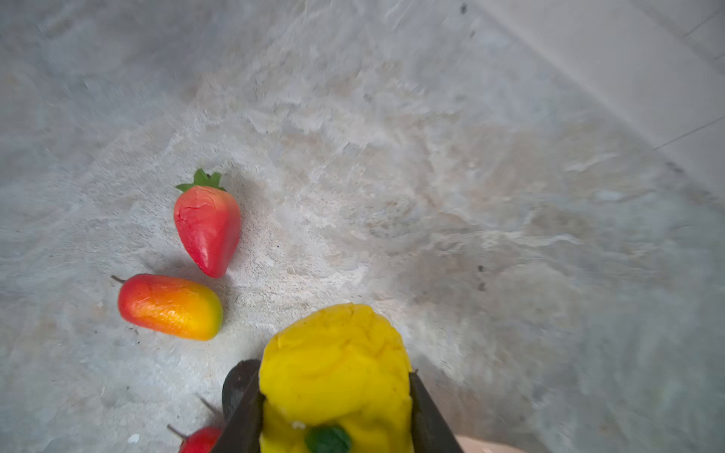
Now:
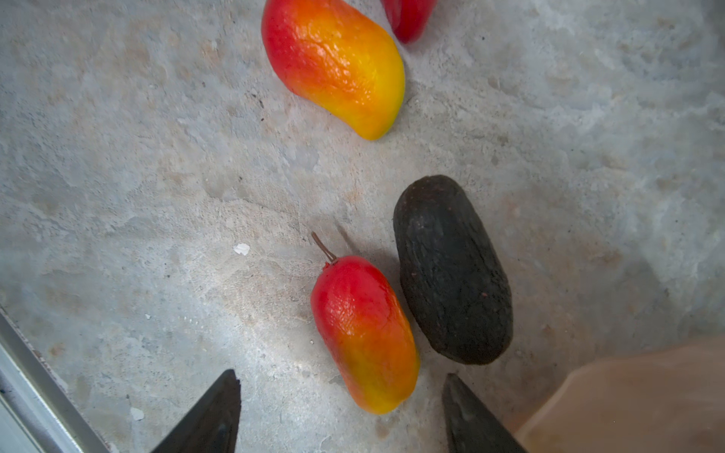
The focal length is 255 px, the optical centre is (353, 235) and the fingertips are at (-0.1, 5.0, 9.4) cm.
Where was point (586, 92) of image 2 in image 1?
[352, 258]
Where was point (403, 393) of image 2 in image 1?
out of view
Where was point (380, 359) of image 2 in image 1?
out of view
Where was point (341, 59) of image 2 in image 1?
[166, 317]
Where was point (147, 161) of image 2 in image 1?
[59, 396]
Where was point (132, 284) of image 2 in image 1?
out of view
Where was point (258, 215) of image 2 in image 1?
[143, 410]
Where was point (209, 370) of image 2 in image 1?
out of view
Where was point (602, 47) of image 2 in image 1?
[355, 229]
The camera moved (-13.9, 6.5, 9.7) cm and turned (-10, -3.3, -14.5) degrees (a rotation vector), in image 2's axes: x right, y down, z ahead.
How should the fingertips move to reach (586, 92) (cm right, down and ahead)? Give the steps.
Same point in image 1: (352, 258)
Lens distortion: small
Corrected for the turn = (352, 258) rotated by (10, 3.3, 14.5) degrees = (366, 215)
Parallax in x = 366 - 586 = -220 px
Pixels from centre = 366 - 353 = 13 px
Depth = (focal length * move right - pixels from centre * move ahead) / parallax = (255 * (-13.9) - 13 * 9.7) / (-220) = (-3544.5 - 126.1) / (-220) = -3670.6 / (-220) = 16.7 cm
Right of the camera ~ 15.3 cm
Down from the camera ~ -8.8 cm
Offset = (right, down, depth) - fingertips = (15.3, -8.8, 16.7) - (-0.1, 5.0, 9.4) = (15.4, -13.8, 7.3) cm
Would the fingertips close on that exact spot? no
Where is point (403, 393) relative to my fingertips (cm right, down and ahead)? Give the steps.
Same point in image 1: out of view, so can't triangulate
Estimated depth ~ 13.1 cm
Right of the camera ~ 2.6 cm
Down from the camera ~ 7.6 cm
Offset = (right, down, depth) - fingertips = (2.6, 7.6, 13.1) - (-0.1, 5.0, 9.4) = (2.7, 2.6, 3.7) cm
Would the fingertips close on that exact spot? no
